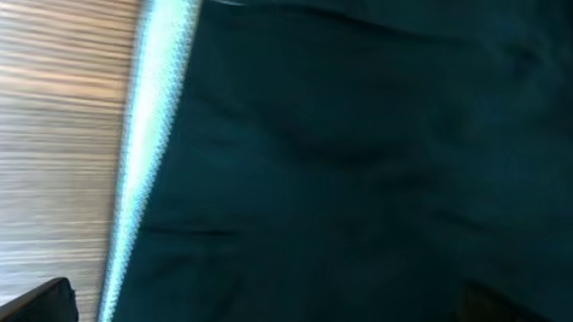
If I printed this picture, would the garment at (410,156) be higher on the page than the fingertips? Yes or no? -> Yes.
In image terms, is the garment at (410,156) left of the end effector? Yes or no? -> No.
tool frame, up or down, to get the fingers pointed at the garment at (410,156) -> Down.
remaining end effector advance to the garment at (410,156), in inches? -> 5.1 in.
